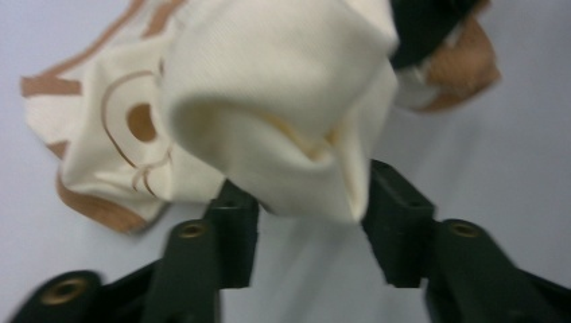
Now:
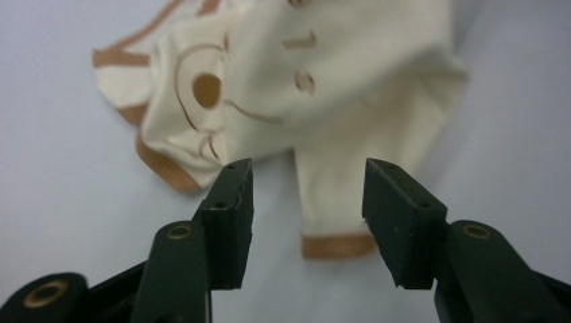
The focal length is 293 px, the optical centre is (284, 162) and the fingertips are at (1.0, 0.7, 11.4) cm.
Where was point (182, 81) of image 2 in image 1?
[112, 113]
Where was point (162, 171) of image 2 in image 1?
[97, 214]
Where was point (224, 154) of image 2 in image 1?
[167, 185]
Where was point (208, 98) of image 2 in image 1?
[145, 131]
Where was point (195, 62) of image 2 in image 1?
[130, 91]
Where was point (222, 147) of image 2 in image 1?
[166, 178]
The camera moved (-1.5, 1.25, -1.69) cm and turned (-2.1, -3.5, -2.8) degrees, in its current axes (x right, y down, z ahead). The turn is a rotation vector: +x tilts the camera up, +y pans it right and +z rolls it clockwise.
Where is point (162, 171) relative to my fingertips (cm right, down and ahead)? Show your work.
Match in image 1: (97, 214)
Lens distortion: small
With the camera's turn undone = (97, 214) rotated by (2.1, 3.5, 2.8) degrees = (120, 193)
Disparity in x = 120 - 162 = -42 px
Pixels from centre = 120 - 284 = -164 px
Depth = (focal length * move right - pixels from centre * move ahead) / disparity = (293 * (-1.5) - (-164) * (-1.69)) / (-42) = (-439.5 - 277.16) / (-42) = -716.66 / (-42) = 17.1 cm
Right of the camera = (x - centre x) * depth / focal length = (162 - 284) * 17.1 / 293 = -7.1 cm
Down from the camera = (y - centre y) * depth / focal length = (171 - 162) * 17.1 / 293 = 0.5 cm
Offset = (right, down, depth) - fingertips = (-7.1, 0.5, 17.1) - (1.0, 0.7, 11.4) = (-8.1, -0.2, 5.7) cm
Would the fingertips close on that exact spot? no
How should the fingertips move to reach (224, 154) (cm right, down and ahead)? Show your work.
Match in image 1: (167, 185)
Lens distortion: small
With the camera's turn undone = (167, 185) rotated by (2.1, 3.5, 2.8) degrees = (187, 169)
Disparity in x = 187 - 224 = -37 px
Pixels from centre = 187 - 284 = -97 px
Depth = (focal length * move right - pixels from centre * move ahead) / disparity = (293 * (-1.5) - (-97) * (-1.69)) / (-37) = (-439.5 - 163.93) / (-37) = -603.43 / (-37) = 16.3 cm
Right of the camera = (x - centre x) * depth / focal length = (224 - 284) * 16.3 / 293 = -3.3 cm
Down from the camera = (y - centre y) * depth / focal length = (154 - 162) * 16.3 / 293 = -0.4 cm
Offset = (right, down, depth) - fingertips = (-3.3, -0.4, 16.3) - (1.0, 0.7, 11.4) = (-4.3, -1.1, 4.9) cm
Would the fingertips close on that exact spot? no
